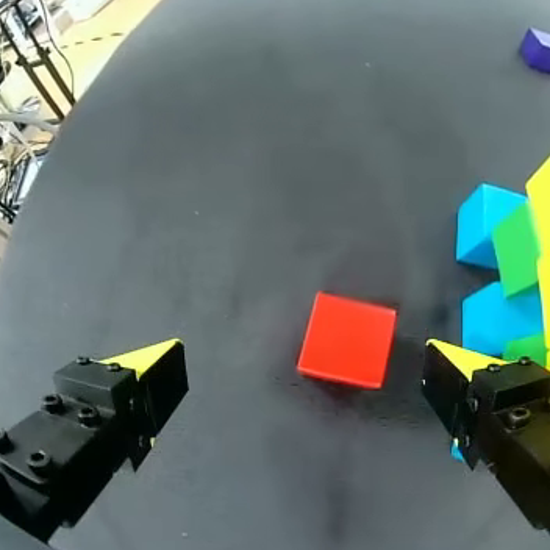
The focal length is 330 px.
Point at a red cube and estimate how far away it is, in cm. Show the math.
Position in the image: (349, 333)
Endpoints: (306, 332), (389, 351)
Apparent span = √((389 − 306)² + (351 − 332)²) = 85 px
Physical span ≈ 3.0 cm
Distance from the camera = focal length × physical span / apparent span = 330 × 3.0 / 85 = 11.6 cm
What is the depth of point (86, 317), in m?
0.138
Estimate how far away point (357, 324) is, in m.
0.113
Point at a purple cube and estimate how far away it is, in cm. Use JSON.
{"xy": [541, 49], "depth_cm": 21.3}
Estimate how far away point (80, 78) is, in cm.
141.0
